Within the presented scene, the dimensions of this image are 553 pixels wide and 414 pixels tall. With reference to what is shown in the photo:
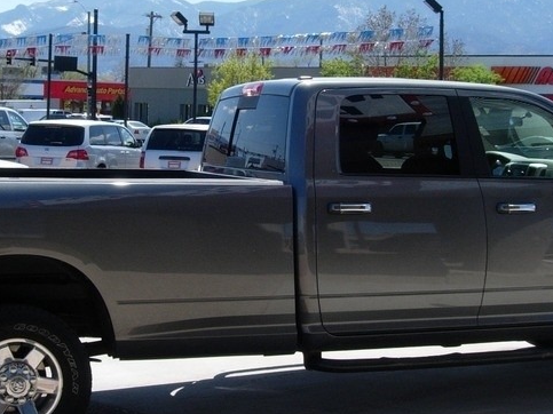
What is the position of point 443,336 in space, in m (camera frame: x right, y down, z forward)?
(0.98, 0.76, 6.74)

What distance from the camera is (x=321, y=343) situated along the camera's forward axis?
6.45m

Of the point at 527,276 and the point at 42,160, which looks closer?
the point at 527,276

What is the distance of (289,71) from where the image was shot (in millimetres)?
67465

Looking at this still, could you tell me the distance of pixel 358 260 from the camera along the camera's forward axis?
6420 millimetres

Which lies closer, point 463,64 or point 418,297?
point 418,297

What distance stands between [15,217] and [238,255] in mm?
1212

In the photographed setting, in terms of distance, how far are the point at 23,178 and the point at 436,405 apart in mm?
2993

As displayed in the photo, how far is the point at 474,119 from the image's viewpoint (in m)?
6.95

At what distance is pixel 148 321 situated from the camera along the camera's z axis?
6.06m

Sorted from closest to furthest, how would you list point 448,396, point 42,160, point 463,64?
point 448,396, point 42,160, point 463,64

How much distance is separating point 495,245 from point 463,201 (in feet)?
1.10

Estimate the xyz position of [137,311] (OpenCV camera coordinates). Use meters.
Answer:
(-0.73, 0.55, 6.04)

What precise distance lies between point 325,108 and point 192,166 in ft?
52.6

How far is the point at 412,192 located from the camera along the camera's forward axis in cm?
660

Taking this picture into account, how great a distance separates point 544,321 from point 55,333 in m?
2.99

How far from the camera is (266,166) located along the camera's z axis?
6.80 metres

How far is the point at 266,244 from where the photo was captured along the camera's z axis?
20.4 ft

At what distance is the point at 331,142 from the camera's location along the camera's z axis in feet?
21.5

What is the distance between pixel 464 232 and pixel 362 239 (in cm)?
66

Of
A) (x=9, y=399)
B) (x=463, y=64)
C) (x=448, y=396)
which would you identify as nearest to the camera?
(x=9, y=399)

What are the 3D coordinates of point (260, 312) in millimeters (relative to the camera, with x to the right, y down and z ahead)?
(-88, 580, 6268)

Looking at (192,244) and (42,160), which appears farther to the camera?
(42,160)
